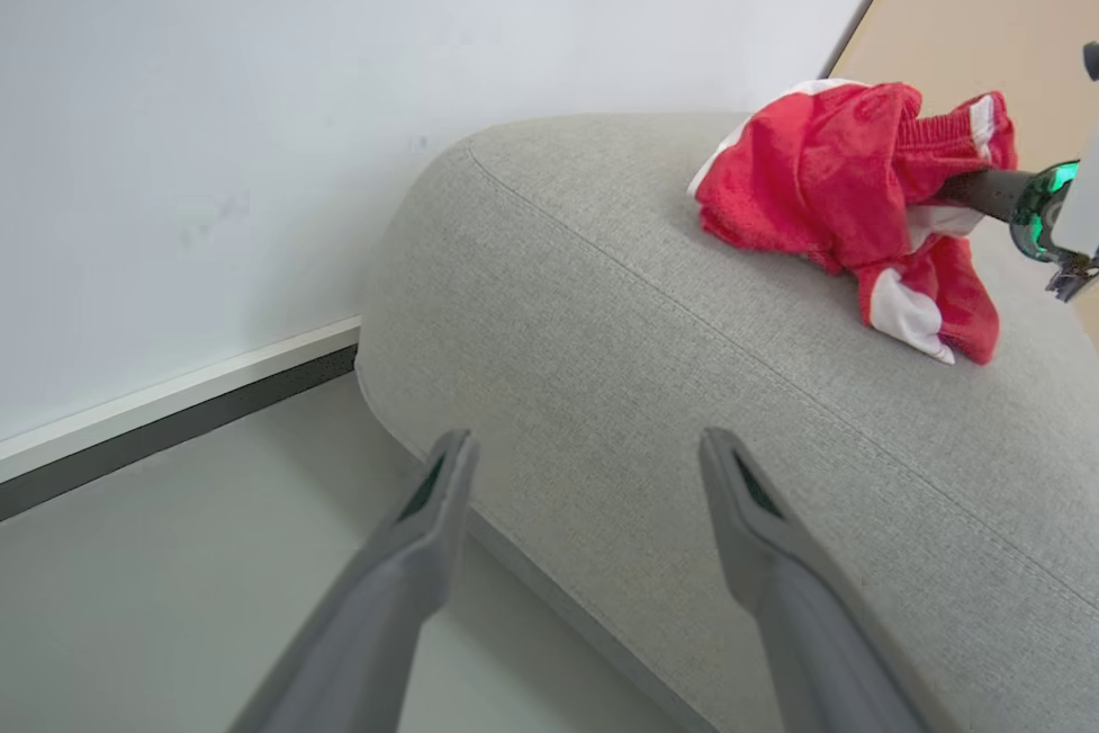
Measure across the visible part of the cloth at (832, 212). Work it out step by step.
Real span ≈ 14.5 cm
Opposite edges: (696, 198), (972, 228)
Span in the image = √((972 - 696)² + (228 - 198)²) = 278 px
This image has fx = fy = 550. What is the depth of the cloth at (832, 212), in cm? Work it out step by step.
Depth = focal length · real span / span in the image = 550 · 14.5 / 278 = 28.7 cm
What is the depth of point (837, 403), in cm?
28.1
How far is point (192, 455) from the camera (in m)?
0.476
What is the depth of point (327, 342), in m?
0.552
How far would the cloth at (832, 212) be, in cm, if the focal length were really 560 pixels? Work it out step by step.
Depth = focal length · real span / span in the image = 560 · 14.5 / 278 = 29.2 cm
